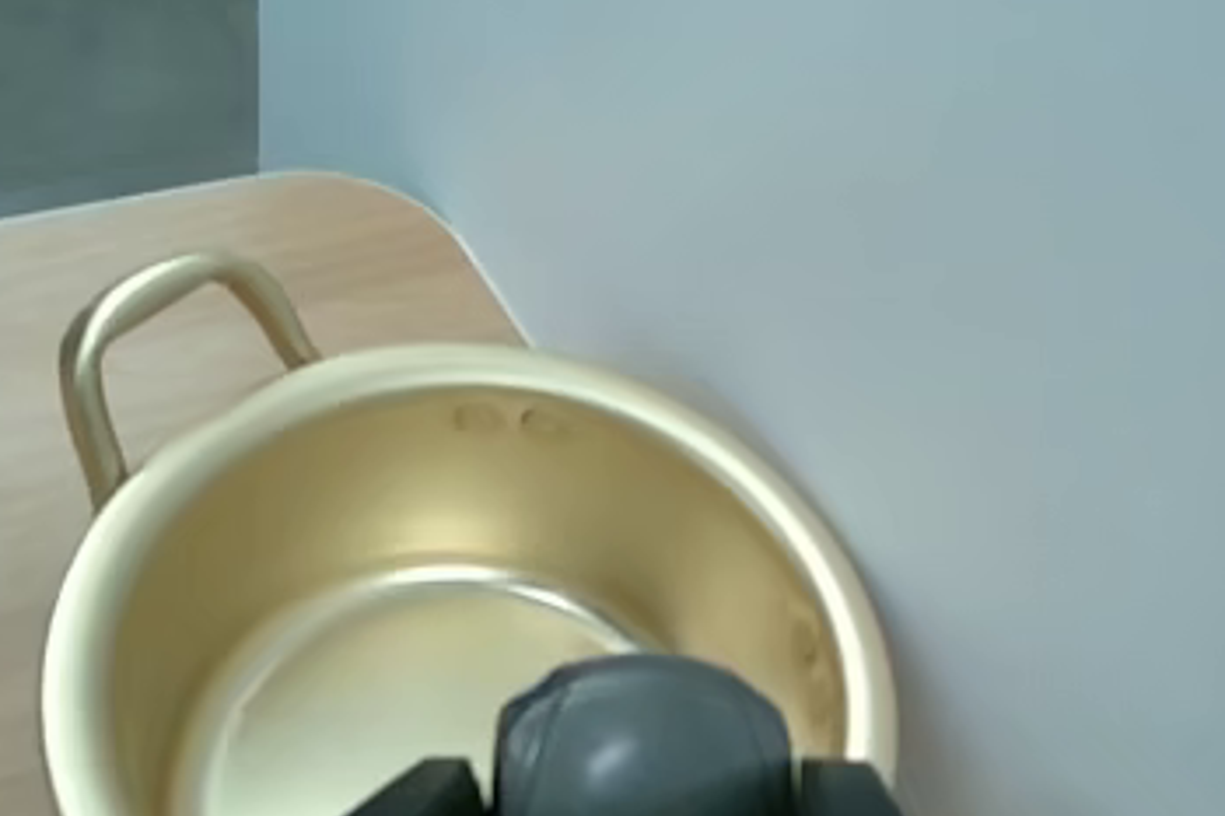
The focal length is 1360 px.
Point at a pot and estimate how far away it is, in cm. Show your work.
Pixel: (194, 607)
Opposite edges: (49, 624), (769, 464)
Span in the image = sqrt((769 - 49)^2 + (624 - 464)^2) = 738 px
Actual span ≈ 15.3 cm
Distance from the camera = focal length * actual span / span in the image = 1360 * 15.3 / 738 = 28.2 cm
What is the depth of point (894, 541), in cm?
30.5
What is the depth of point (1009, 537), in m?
0.273
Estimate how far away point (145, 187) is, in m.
1.328
